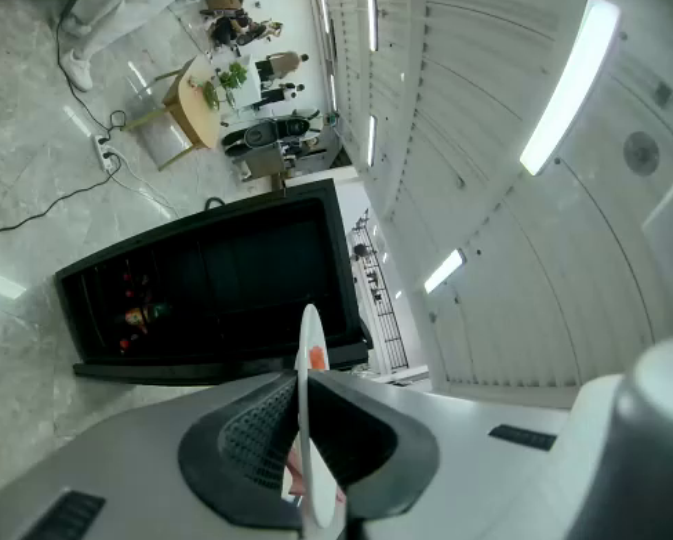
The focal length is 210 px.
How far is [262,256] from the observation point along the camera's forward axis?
2.292 feet

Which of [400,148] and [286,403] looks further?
[400,148]

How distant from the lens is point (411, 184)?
347.3cm

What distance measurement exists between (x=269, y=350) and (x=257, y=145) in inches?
109.40

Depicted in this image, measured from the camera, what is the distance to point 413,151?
3080 mm

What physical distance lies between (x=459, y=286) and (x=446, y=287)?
373 millimetres

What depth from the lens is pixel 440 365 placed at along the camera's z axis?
3.668 metres

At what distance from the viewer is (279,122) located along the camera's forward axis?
228.9 cm

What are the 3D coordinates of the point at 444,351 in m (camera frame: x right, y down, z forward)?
(2.013, 1.466, 3.575)

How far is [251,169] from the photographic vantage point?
284.9cm

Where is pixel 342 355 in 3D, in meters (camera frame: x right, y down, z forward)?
(0.016, 0.178, 0.420)

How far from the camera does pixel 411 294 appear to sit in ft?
13.508

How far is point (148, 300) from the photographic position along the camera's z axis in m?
0.571

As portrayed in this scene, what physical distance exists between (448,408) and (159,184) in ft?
5.562

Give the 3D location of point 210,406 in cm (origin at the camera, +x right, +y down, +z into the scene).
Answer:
(-4.5, 5.1, 6.0)

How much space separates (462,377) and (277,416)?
159.06 inches

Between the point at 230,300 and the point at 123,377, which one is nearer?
the point at 123,377

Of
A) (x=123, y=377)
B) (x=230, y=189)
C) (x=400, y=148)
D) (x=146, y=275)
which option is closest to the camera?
(x=123, y=377)

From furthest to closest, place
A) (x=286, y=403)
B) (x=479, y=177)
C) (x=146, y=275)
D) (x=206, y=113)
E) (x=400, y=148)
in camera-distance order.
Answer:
(x=400, y=148), (x=479, y=177), (x=206, y=113), (x=146, y=275), (x=286, y=403)

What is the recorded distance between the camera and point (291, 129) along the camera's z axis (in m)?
2.367

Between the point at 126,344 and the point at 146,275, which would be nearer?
the point at 126,344

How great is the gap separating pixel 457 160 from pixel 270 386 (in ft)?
9.723

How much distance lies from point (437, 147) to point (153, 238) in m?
3.185
